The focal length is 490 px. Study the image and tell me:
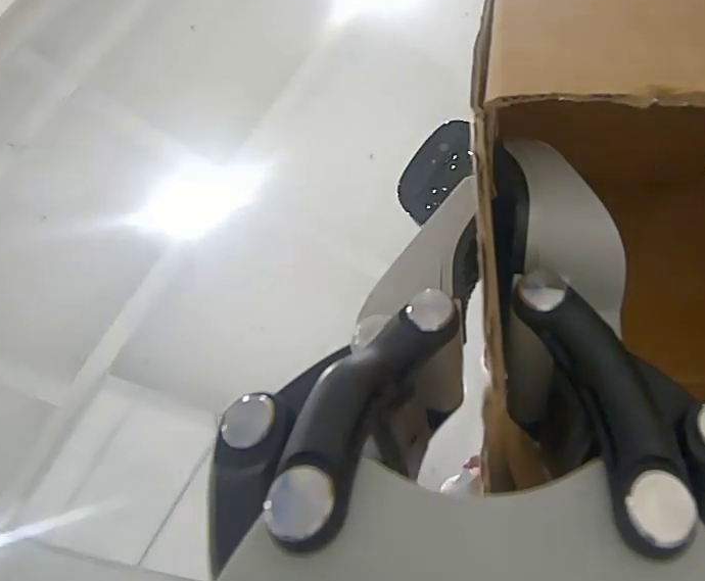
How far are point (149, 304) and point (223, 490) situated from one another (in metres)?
4.708

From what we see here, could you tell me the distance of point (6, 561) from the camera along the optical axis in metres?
4.872

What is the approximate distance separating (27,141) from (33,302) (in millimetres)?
1255

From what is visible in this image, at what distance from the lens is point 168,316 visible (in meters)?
4.657

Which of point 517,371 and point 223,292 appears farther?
point 223,292

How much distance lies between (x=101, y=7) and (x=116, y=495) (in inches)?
157.44

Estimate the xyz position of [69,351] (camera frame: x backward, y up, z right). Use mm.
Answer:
(-4599, -464, -2205)

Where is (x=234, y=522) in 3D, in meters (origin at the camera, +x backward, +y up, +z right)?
(-0.071, -0.028, -0.013)

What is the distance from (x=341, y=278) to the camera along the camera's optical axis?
14.431 feet

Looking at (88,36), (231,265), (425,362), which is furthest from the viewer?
(231,265)

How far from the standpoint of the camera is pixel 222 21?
3.698m

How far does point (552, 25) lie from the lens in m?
0.079

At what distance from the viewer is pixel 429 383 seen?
84 mm

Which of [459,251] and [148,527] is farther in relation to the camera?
[148,527]

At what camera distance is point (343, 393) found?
7.7 centimetres

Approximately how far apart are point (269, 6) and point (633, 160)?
4.121 m

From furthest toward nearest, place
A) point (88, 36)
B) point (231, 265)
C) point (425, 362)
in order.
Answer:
point (231, 265) → point (88, 36) → point (425, 362)

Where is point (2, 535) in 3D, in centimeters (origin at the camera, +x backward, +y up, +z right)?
(-498.6, -199.4, -284.2)

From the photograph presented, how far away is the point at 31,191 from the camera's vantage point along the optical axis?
13.434 ft

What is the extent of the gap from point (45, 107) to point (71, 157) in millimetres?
404

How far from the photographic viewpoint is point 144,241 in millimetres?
4361

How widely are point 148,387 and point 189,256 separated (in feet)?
4.070
